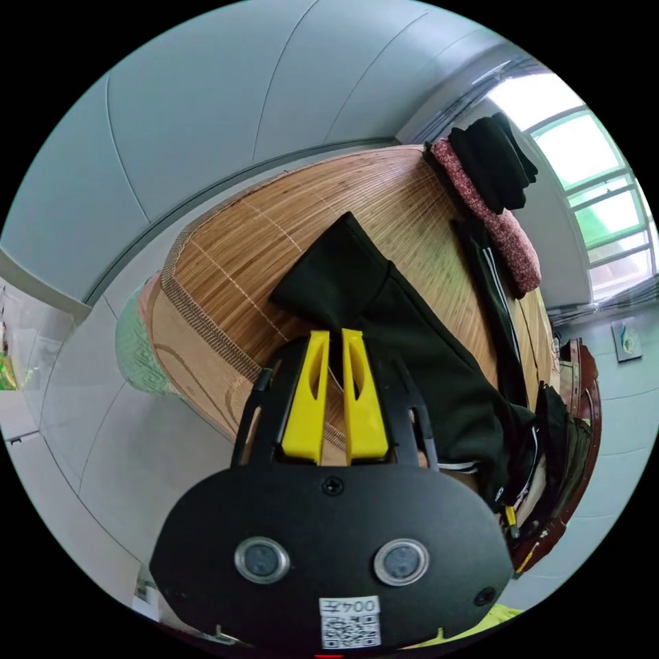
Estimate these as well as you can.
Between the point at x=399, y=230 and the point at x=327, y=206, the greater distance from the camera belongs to the point at x=399, y=230.
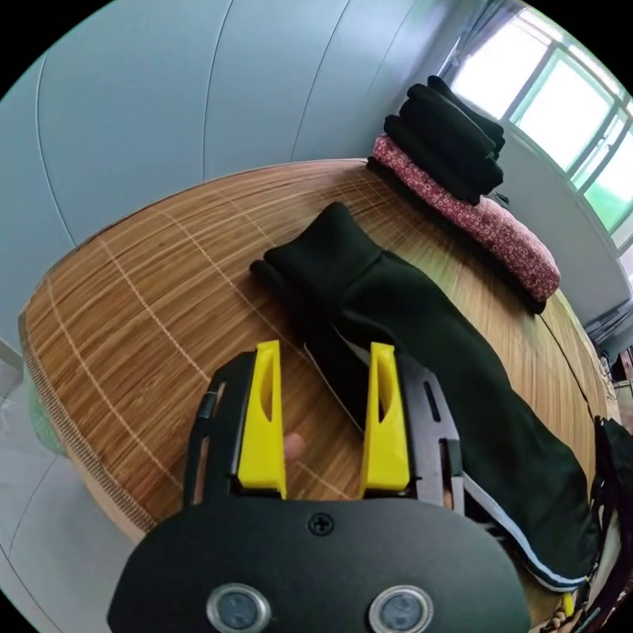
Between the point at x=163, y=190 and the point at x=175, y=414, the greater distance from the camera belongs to the point at x=163, y=190.
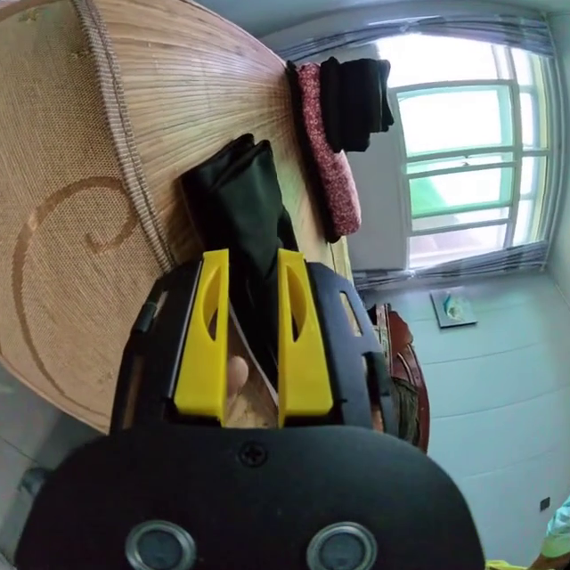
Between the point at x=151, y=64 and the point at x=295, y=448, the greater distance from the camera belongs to the point at x=151, y=64.
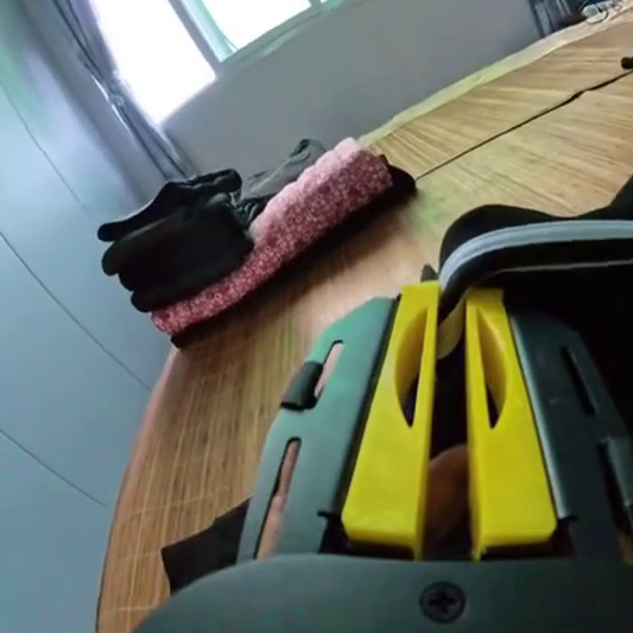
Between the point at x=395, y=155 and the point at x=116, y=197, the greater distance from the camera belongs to the point at x=116, y=197.
